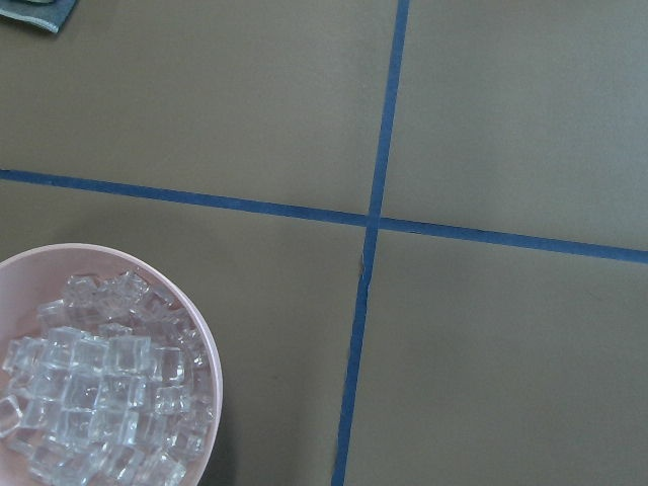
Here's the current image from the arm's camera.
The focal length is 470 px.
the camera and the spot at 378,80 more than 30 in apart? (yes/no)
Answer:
no
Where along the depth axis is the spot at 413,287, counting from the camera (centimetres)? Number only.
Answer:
39
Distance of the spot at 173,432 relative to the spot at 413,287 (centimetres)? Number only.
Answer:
21
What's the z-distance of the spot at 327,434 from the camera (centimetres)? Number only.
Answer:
38
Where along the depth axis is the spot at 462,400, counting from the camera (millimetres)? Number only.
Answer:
376
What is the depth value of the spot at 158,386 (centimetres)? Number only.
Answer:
34
